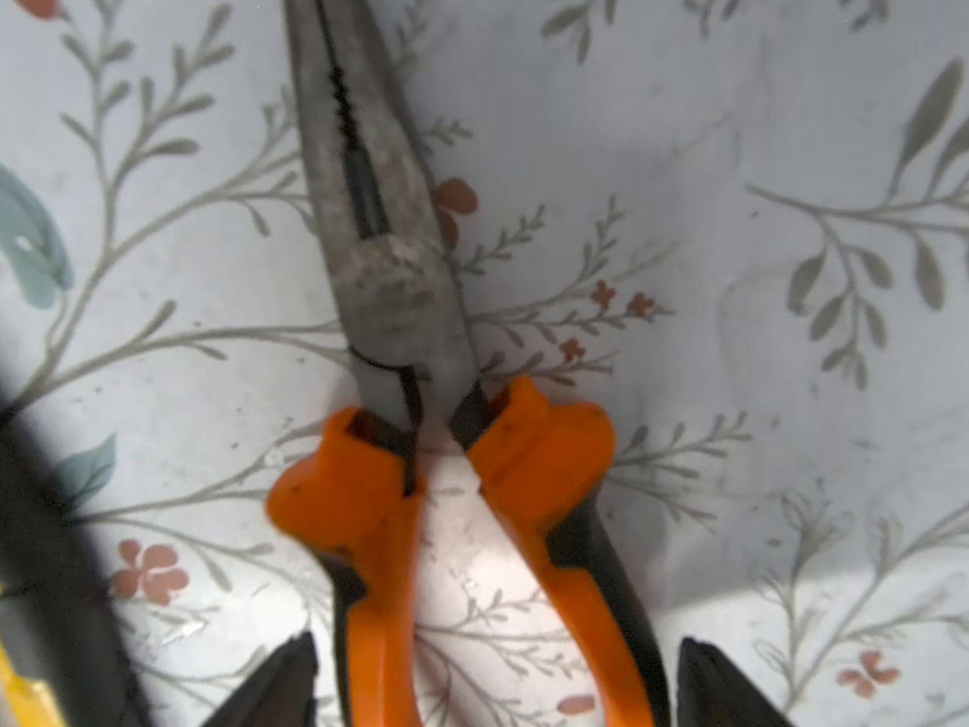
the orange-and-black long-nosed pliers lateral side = left
